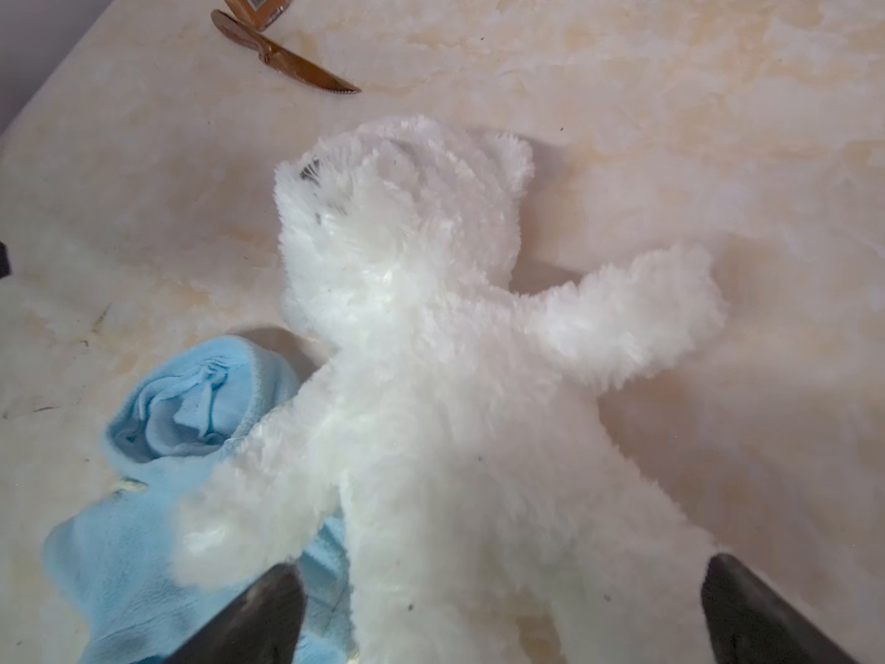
**Question:** After a horizontal mirror of the image, is the wooden knife at pixel (279, 58) found to the left or right of the fur at pixel (445, 430)?
**Answer:** right

**Question:** Towing the wooden knife at pixel (279, 58) and the fur at pixel (445, 430) away from the lens together, is the fur at pixel (445, 430) the trailing one?
**Answer:** yes

**Question:** If someone said the fur at pixel (445, 430) is farther from the camera than the wooden knife at pixel (279, 58), would they be wrong or right?
**Answer:** wrong

**Question:** To swap the wooden knife at pixel (279, 58) and the fur at pixel (445, 430), which way should someone at the camera slide the fur at pixel (445, 430), left or right?
**Answer:** left

